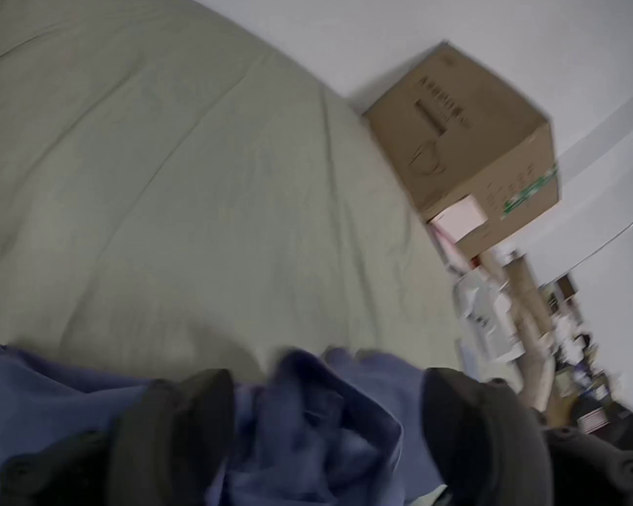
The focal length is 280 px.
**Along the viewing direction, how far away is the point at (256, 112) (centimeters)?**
39

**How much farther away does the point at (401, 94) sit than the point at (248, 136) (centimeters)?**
62

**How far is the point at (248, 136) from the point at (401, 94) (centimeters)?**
90

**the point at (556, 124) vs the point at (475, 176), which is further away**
point at (556, 124)

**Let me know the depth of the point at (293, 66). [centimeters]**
76

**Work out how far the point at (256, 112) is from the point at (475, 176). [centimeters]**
61

